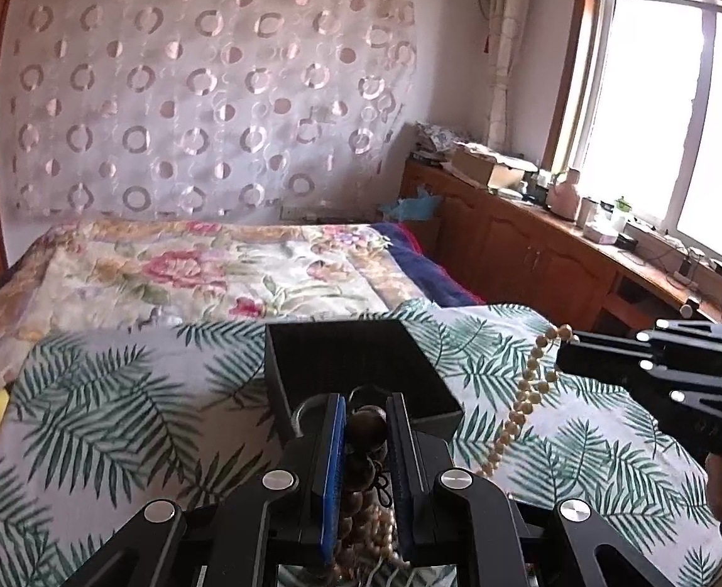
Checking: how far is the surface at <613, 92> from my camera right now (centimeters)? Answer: 153.3 cm
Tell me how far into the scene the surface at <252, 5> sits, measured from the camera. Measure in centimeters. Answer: 152.2 cm
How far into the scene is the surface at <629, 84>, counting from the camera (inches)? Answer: 56.4 in
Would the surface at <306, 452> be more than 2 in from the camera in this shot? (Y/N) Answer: Y
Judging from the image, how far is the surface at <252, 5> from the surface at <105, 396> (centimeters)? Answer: 203.1 cm
